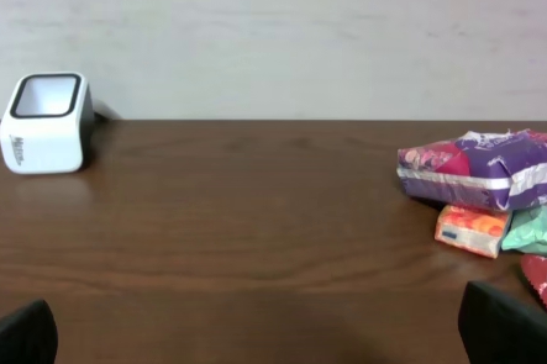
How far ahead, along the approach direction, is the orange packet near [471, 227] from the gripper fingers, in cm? 23.6 cm
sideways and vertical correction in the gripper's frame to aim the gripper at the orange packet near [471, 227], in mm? right: 198 mm, down: 114 mm
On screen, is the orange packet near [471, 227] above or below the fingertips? above
